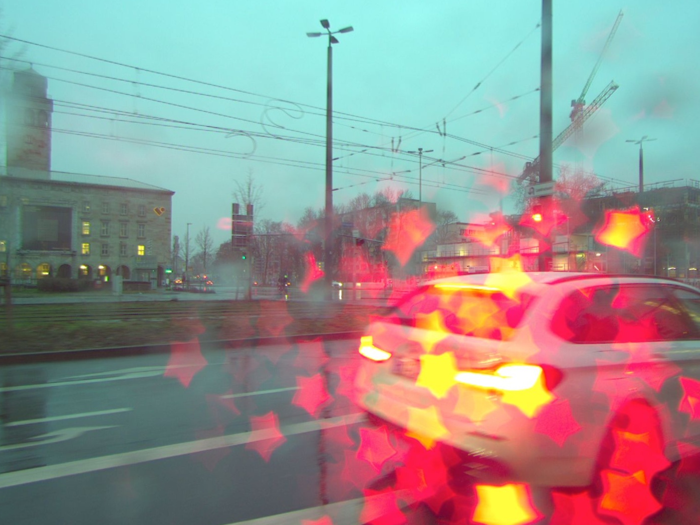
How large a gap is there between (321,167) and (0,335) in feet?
59.1

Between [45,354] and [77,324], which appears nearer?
[45,354]

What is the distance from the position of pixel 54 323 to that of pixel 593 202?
15.3 meters

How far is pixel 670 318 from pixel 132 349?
740 centimetres

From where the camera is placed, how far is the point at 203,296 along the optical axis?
73.2 feet

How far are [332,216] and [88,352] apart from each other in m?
18.2

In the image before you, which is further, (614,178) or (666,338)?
(614,178)

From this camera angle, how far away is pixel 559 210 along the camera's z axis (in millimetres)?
16306

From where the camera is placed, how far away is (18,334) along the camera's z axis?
846 cm

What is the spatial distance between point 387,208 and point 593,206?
424 inches

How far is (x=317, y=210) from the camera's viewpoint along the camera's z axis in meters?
24.9

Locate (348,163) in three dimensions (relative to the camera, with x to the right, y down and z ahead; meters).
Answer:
(-0.08, -4.76, 24.77)

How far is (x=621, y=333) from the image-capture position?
11.0ft

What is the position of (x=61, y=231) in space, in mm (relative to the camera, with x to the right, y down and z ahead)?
(-28749, -3008, 47747)

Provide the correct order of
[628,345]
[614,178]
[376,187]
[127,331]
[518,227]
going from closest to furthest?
[628,345], [127,331], [614,178], [518,227], [376,187]

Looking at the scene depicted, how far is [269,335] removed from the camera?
9533mm

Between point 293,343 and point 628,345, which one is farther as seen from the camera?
point 293,343

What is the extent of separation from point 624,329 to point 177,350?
6954 mm

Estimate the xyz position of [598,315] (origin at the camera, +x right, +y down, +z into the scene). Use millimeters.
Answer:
(1630, 335, 3330)

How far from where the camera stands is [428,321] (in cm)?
340

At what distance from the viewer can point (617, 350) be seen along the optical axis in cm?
330

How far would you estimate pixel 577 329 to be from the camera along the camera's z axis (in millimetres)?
3234

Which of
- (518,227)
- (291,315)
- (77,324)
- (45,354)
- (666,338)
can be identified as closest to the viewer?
(666,338)
